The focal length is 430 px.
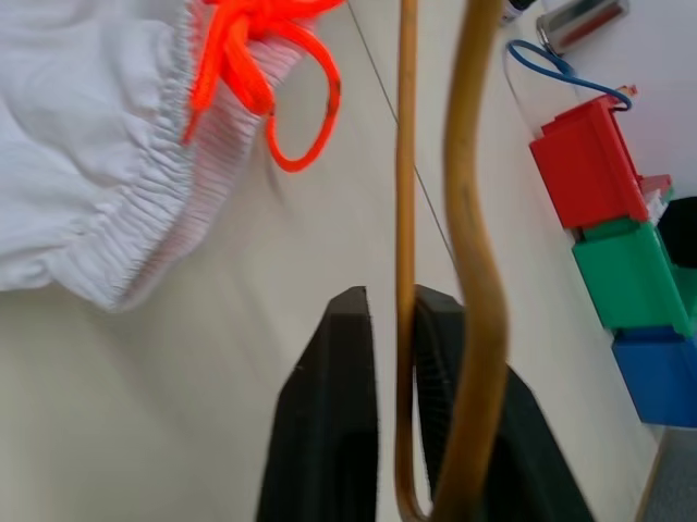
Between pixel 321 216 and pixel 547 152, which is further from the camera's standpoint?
pixel 547 152

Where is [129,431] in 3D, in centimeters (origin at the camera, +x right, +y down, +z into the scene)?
(-7.5, 6.0, 14.9)

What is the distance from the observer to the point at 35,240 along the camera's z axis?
113mm

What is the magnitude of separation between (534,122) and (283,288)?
0.401 meters

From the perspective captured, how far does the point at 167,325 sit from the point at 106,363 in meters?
0.025

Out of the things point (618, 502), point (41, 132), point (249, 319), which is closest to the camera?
point (41, 132)

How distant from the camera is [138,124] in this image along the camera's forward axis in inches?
4.88

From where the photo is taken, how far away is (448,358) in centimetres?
6.7

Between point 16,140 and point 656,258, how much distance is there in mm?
508

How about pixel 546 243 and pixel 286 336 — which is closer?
pixel 286 336

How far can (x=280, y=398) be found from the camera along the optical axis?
0.218ft

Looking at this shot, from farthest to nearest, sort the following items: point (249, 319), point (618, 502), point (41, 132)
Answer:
point (618, 502), point (249, 319), point (41, 132)

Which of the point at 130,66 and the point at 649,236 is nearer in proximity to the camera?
the point at 130,66

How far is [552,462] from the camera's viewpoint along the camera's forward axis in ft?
0.186

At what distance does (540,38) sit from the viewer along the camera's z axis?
0.533 m

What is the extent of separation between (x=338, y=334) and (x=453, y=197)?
0.101ft

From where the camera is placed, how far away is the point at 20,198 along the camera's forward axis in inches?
4.45

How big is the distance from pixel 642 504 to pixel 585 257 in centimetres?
27.3

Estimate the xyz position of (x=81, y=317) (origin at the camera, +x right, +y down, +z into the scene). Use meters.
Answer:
(-0.088, 0.019, 0.142)

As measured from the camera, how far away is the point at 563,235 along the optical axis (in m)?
0.472

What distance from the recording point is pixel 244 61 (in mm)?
111

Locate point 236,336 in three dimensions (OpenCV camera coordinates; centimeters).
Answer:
(-4.6, 3.3, 18.5)

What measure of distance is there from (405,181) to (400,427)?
0.050 metres
